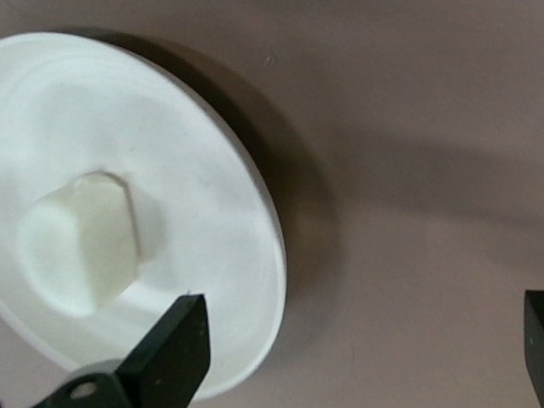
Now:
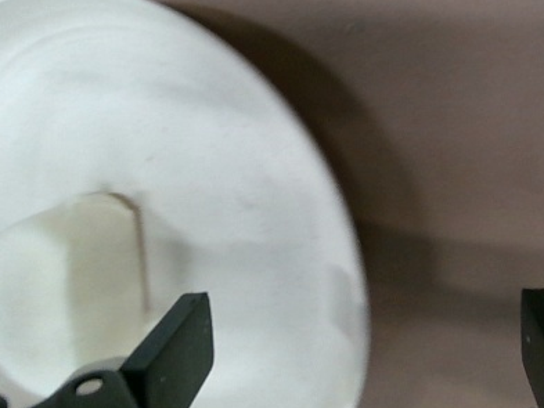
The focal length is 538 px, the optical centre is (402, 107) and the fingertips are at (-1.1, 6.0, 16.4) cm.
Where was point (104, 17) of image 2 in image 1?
[88, 50]
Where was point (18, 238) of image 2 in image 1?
[42, 210]
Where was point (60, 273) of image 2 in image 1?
[73, 234]
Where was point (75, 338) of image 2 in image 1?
[89, 277]
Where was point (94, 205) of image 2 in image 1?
[94, 184]
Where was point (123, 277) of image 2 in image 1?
[120, 233]
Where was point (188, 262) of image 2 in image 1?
[167, 222]
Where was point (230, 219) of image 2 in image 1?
[193, 192]
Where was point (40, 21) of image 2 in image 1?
[41, 51]
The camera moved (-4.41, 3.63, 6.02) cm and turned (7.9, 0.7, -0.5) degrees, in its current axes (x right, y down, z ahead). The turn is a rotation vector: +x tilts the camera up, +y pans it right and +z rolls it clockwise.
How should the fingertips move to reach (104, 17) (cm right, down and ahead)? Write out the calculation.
In image 1: (88, 50)
Lens distortion: small
Corrected for the turn = (88, 50) rotated by (-7.9, -0.7, 0.5) degrees = (81, 121)
Shift in y = 121 - 17 = 104 px
Pixels from centre = 121 - 107 = 14 px
Depth = (focal length * move down - pixels from centre * move ahead) / shift = (538 * 3.63 - 14 * 6.02) / 104 = (1952.94 - 84.28) / 104 = 1868.66 / 104 = 18.0 cm
Right of the camera ≈ -10.1 cm
Down from the camera ≈ -3.1 cm
From the fingertips = (right, down, depth) - fingertips = (-10.1, -3.1, 18.0) - (-1.1, 6.0, 16.4) = (-9.0, -9.1, 1.6) cm
Would the fingertips close on that exact spot? no
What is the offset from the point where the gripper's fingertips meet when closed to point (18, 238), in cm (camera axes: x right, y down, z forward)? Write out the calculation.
In image 1: (42, 210)
Lens distortion: small
Corrected for the turn = (42, 210) rotated by (-7.9, -0.7, 0.5) degrees = (18, 287)
Shift in y = 287 - 238 = 49 px
Pixels from centre = 287 - 107 = 180 px
Depth = (focal length * move down - pixels from centre * move ahead) / shift = (538 * 3.63 - 180 * 6.02) / 49 = (1952.94 - 1083.6) / 49 = 869.34 / 49 = 17.7 cm
Right of the camera ≈ -12.8 cm
Down from the camera ≈ 4.4 cm
From the fingertips = (right, down, depth) - fingertips = (-12.8, 4.4, 17.7) - (-1.1, 6.0, 16.4) = (-11.7, -1.6, 1.3) cm
Would the fingertips close on that exact spot? no
